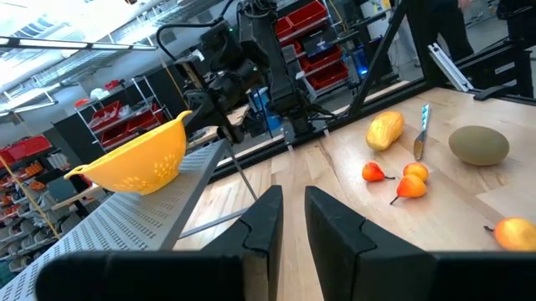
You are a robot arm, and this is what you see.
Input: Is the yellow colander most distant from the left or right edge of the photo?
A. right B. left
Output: A.
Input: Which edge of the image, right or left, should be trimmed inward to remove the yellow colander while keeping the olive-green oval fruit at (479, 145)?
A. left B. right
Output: A.
